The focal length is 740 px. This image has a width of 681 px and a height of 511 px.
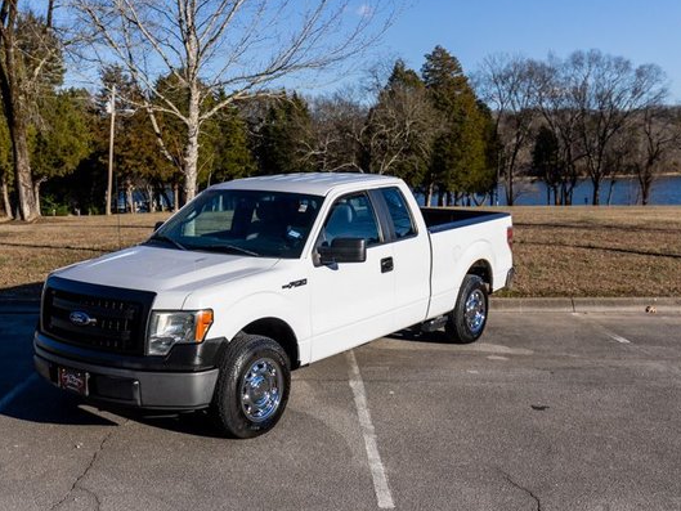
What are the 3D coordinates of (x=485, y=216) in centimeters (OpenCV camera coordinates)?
(161, -43, 843)

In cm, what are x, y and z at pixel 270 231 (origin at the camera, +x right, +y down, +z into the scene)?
(-56, -20, 591)

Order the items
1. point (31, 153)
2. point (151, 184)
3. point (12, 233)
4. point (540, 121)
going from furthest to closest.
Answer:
point (540, 121) → point (151, 184) → point (31, 153) → point (12, 233)

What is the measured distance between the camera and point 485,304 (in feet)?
26.9

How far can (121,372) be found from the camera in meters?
4.70

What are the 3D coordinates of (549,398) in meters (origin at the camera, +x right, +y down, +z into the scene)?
(1.73, 1.19, 6.35)

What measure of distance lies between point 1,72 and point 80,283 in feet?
70.8

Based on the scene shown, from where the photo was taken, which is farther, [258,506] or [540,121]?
[540,121]

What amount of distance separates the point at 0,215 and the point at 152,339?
147ft

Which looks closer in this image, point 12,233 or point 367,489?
point 367,489

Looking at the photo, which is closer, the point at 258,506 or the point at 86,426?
the point at 258,506

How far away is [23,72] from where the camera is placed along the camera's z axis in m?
25.4

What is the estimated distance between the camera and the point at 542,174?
68.1 metres

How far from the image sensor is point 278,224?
594 cm

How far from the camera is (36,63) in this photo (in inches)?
1104

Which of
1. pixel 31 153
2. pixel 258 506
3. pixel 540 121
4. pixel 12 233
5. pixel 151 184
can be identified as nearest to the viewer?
pixel 258 506

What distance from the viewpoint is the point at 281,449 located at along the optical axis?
507 cm

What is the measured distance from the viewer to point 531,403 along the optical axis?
620cm

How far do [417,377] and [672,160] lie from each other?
71.6m

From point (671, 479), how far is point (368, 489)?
74.3 inches

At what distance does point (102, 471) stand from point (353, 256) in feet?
7.52

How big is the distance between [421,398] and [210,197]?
251cm

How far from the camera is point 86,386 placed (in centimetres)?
483
